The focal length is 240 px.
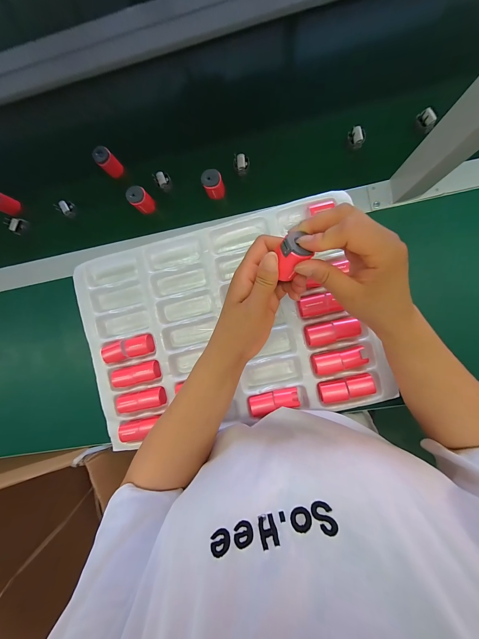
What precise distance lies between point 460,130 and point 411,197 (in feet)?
0.385

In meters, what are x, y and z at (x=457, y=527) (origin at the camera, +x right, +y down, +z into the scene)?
(0.160, 0.152, 0.177)

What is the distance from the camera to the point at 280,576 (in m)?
0.161

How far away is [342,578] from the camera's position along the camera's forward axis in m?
0.157

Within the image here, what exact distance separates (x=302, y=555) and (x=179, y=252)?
0.388 meters

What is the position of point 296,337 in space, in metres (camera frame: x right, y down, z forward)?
(0.086, 0.028, 0.370)

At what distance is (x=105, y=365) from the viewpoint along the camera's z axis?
40.2 centimetres

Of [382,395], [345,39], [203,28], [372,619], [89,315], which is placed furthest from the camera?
[345,39]

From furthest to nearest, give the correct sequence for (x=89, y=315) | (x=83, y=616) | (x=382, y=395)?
(x=89, y=315) > (x=382, y=395) > (x=83, y=616)

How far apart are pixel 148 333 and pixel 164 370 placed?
0.214ft

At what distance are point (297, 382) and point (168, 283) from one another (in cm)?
26.0

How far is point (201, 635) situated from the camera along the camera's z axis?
141 mm

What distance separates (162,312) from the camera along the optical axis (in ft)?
1.318

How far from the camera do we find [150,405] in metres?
0.385

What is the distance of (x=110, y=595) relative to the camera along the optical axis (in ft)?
0.603

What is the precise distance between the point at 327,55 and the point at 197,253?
54.4 centimetres

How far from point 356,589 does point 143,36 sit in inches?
30.67

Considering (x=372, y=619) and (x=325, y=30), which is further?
(x=325, y=30)

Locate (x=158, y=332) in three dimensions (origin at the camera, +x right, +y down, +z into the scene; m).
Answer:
(-0.132, 0.021, 0.395)

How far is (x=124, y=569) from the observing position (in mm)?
199

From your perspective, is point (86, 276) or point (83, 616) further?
point (86, 276)

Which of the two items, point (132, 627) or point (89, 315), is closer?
point (132, 627)

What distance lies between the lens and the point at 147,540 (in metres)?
0.217
